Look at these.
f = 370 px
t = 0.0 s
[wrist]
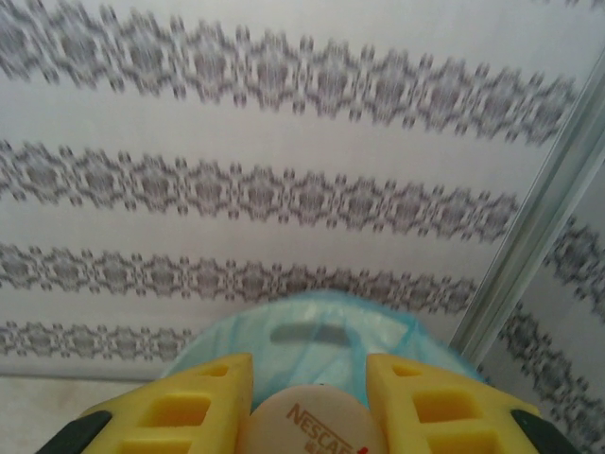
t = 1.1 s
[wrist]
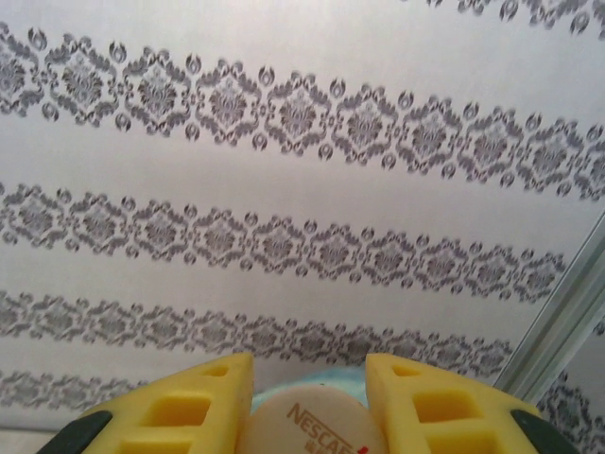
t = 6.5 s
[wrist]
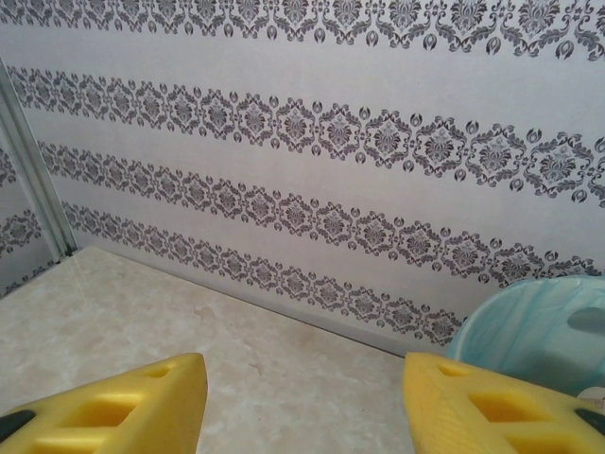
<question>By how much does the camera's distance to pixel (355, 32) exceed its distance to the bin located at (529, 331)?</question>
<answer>My estimate is 8.6 cm.</answer>
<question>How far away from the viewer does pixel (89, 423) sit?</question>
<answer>It's about 6.8 cm away.</answer>
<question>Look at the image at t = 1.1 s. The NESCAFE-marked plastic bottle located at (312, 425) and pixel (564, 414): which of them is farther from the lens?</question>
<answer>I think pixel (564, 414).</answer>
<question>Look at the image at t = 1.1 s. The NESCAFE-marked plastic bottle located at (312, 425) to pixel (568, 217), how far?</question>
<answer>Roughly 40.7 cm in a straight line.</answer>
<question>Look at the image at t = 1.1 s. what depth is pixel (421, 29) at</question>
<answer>Roughly 29.0 cm from the viewpoint.</answer>
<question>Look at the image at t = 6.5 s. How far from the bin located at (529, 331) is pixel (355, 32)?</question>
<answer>About 33.8 cm.</answer>
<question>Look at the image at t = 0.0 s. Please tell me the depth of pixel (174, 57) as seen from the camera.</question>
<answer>34.9 cm.</answer>
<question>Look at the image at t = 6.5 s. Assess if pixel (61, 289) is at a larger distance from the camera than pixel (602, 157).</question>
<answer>Yes</answer>
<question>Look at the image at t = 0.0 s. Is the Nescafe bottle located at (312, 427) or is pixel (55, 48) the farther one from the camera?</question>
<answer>I'd go with pixel (55, 48).</answer>
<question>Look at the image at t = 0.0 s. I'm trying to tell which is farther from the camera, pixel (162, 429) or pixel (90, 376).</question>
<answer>Pixel (90, 376) is the more distant one.</answer>
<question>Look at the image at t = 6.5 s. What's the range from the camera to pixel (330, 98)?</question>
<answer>About 44.3 cm.</answer>
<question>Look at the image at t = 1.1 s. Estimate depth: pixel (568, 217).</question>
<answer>Around 37.9 cm.</answer>
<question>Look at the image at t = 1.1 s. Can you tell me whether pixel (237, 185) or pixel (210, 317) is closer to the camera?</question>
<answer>It looks like pixel (237, 185) is nearer.</answer>
